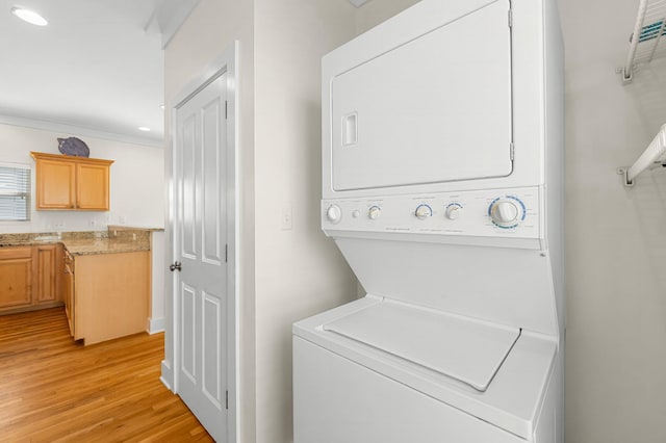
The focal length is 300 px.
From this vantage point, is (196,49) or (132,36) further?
(132,36)

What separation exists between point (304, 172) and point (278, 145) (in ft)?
0.68

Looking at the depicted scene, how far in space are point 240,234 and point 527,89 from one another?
1261 millimetres

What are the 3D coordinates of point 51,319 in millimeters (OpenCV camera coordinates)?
(-3656, 1277, 3834)

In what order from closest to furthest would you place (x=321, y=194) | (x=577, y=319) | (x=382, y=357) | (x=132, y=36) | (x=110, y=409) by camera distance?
(x=382, y=357) < (x=577, y=319) < (x=321, y=194) < (x=110, y=409) < (x=132, y=36)

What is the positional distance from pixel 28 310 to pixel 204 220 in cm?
439

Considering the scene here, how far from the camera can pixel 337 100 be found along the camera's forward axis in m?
1.15

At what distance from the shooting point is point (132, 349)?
9.56 feet

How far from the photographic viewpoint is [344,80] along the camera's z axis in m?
1.12

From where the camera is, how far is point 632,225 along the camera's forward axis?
3.40 feet

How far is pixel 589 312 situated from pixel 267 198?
140 centimetres

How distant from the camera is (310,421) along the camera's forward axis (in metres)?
1.06

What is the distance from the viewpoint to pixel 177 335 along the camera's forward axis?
2170 mm

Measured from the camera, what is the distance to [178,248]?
2.17m

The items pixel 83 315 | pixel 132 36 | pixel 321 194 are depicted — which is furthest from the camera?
pixel 83 315

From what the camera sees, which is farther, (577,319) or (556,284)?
(577,319)

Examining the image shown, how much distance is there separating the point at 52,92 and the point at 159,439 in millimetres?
4010

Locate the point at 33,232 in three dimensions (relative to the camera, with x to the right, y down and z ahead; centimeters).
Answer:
(-456, 17, 450)

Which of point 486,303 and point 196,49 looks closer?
point 486,303

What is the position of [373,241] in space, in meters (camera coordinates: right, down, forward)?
(0.16, 0.08, 1.14)

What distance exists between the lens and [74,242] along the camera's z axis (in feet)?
14.2

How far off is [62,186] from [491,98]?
231 inches
